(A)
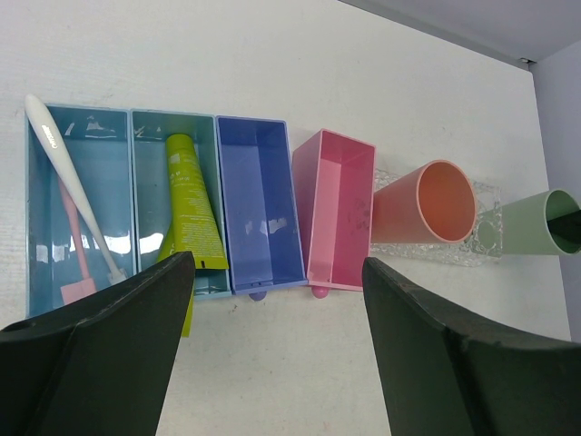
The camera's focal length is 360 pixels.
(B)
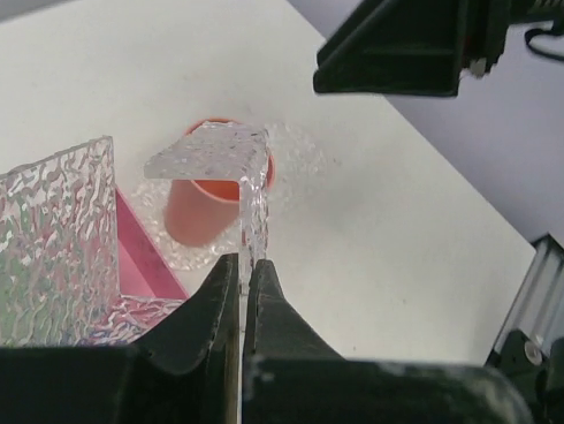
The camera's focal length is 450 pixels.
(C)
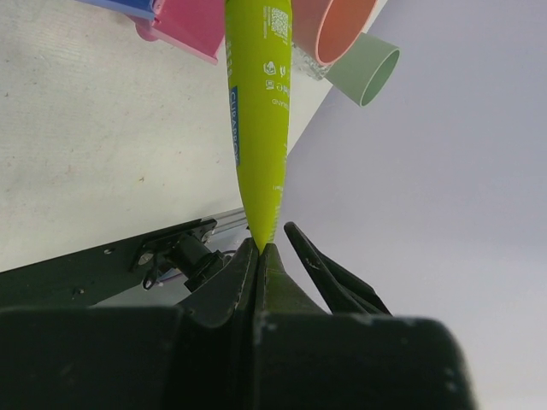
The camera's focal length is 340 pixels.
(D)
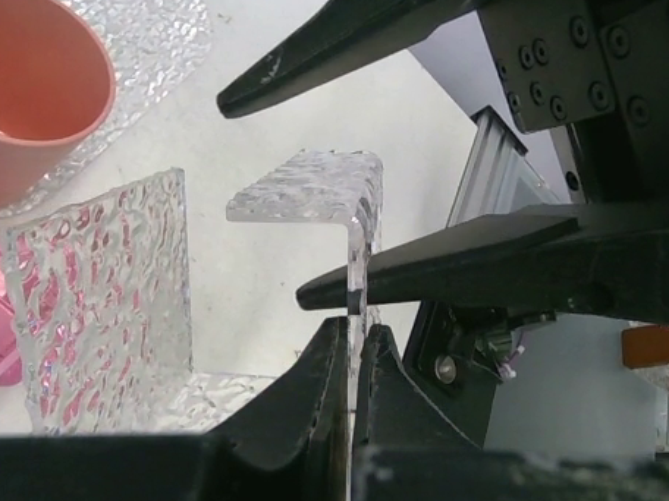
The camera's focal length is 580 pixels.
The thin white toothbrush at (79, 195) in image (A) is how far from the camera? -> Approximately 29.1 cm.
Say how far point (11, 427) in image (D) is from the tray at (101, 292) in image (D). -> approx 24.3 cm
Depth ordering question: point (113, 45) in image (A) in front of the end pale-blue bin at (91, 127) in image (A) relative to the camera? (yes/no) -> No.
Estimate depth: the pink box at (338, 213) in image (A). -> The depth is 45.6 cm.
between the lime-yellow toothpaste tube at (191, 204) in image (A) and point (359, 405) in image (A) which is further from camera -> My answer is point (359, 405) in image (A).
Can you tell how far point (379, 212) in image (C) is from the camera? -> About 74.0 cm.
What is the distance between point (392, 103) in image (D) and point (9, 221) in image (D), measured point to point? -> Roughly 41.7 cm in a straight line.
